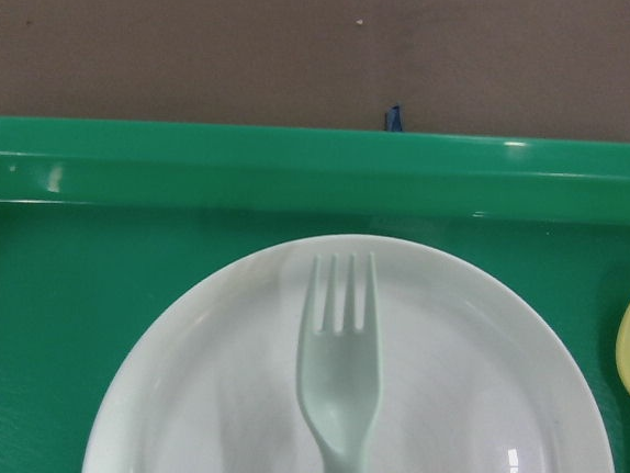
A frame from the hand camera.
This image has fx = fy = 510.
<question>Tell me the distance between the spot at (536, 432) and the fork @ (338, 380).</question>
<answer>7.7 cm</answer>
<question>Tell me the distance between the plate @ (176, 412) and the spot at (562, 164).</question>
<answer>16.3 cm</answer>
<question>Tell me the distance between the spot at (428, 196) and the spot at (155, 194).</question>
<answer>10.3 cm</answer>
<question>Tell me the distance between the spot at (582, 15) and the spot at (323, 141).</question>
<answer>14.1 cm</answer>
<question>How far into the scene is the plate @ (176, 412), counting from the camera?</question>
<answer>18.3 cm</answer>
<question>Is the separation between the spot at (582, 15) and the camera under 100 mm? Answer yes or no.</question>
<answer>no</answer>
